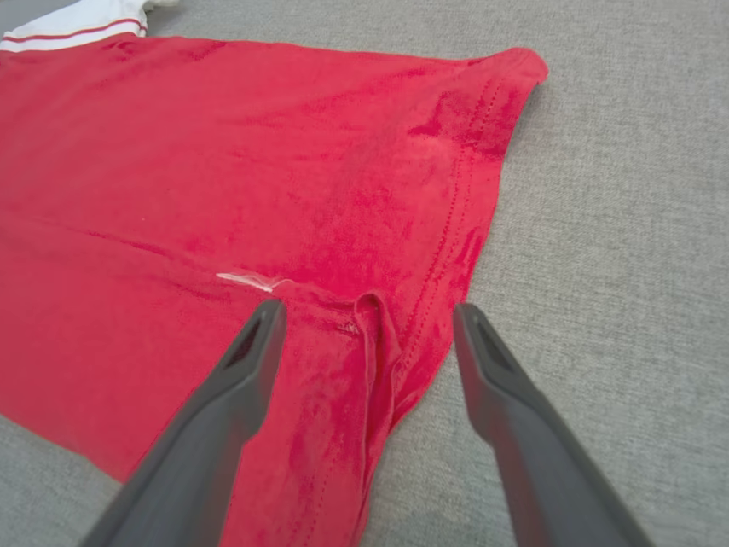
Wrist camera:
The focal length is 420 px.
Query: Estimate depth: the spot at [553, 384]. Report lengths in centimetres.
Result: Approximately 14.1 centimetres
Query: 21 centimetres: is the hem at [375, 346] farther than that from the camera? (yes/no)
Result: No
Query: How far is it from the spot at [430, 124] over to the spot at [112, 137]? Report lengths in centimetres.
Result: Approximately 19.0 centimetres
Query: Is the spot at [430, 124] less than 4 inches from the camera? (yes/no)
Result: No
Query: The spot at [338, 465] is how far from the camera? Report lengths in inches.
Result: Approximately 5.4 inches
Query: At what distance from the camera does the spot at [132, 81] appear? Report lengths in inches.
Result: Approximately 10.6 inches
